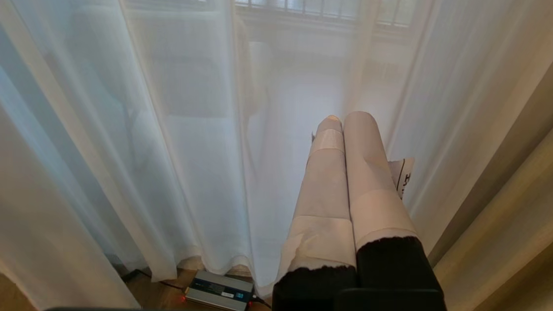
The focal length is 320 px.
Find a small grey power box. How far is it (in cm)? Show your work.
Pixel: (219, 290)
Edge pixels: (190, 284), (251, 299)
Size in pixels = √((251 - 190)² + (299 - 284)²) = 63 px
True size ≈ 22.4 cm
Distance = focal length × true size / size in pixels = 320 × 22.4 / 63 = 113.8 cm
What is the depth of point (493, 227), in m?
0.592
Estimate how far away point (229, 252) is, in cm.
109.6
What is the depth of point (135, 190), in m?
0.822
